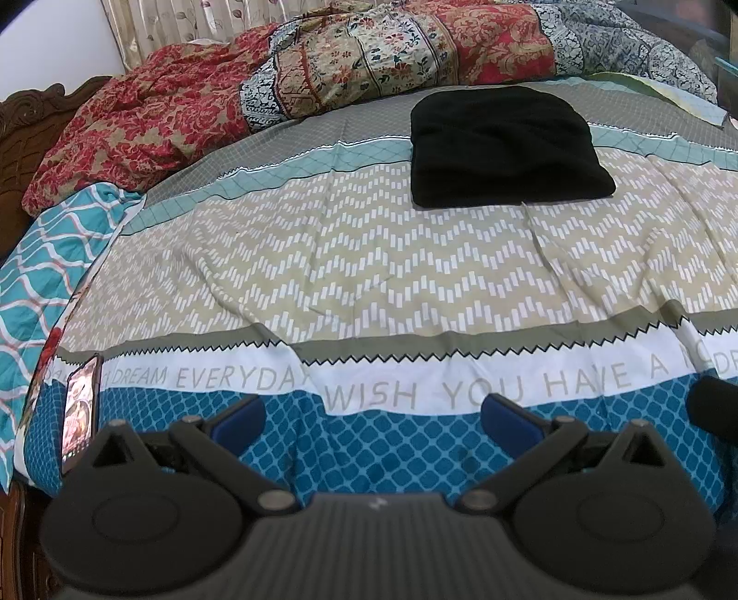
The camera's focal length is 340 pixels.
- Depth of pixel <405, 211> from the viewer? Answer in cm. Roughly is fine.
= 33
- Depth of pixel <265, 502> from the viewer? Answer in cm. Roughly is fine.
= 6
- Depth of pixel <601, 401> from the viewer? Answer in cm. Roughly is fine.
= 18
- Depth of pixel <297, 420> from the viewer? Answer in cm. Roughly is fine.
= 21
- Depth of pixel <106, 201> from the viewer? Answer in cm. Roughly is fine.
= 54
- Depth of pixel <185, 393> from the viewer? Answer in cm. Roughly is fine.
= 24
